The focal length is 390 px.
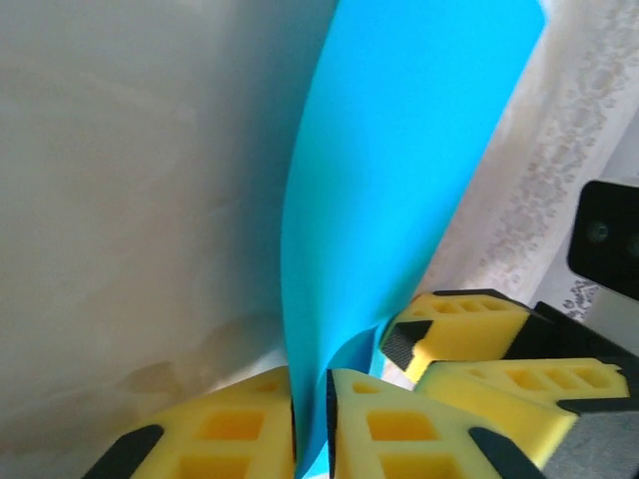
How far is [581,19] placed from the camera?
17.0cm

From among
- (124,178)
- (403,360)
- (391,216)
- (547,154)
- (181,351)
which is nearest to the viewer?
(124,178)

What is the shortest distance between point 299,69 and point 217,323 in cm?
5.2

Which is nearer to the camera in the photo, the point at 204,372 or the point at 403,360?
the point at 204,372

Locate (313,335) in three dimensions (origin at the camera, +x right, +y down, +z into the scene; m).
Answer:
(0.000, 0.023, 0.099)

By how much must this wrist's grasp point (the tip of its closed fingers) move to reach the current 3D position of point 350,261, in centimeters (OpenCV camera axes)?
(0.9, -2.9, 1.3)

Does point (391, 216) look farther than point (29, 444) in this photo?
Yes

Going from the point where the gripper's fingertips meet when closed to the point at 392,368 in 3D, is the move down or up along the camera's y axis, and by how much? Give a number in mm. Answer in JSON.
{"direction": "down", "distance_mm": 26}

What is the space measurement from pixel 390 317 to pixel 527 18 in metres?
0.11

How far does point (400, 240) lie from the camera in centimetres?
12.7

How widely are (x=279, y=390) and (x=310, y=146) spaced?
0.159 ft

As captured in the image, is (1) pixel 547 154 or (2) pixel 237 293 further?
(1) pixel 547 154

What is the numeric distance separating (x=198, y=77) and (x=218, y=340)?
5.4 centimetres

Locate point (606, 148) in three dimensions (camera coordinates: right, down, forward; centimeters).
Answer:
(32.7, -10.6, 43.2)

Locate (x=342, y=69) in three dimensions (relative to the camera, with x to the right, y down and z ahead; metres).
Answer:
(0.006, -0.033, 0.074)

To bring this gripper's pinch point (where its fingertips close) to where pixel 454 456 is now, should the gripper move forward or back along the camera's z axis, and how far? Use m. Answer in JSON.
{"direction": "back", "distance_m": 0.036}

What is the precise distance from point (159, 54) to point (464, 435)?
71mm

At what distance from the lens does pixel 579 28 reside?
0.17 m

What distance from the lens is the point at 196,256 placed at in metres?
0.07

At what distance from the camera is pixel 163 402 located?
0.265 feet

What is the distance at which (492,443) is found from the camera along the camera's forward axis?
0.196 ft

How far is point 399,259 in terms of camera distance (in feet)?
0.44

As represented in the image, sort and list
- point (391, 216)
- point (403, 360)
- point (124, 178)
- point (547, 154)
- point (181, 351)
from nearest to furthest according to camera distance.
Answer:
1. point (124, 178)
2. point (181, 351)
3. point (391, 216)
4. point (403, 360)
5. point (547, 154)

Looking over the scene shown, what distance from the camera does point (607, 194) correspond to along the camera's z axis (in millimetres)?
157

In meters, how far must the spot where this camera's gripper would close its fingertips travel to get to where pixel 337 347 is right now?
0.03

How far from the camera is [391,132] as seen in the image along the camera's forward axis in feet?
0.31

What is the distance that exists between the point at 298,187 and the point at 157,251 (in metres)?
0.03
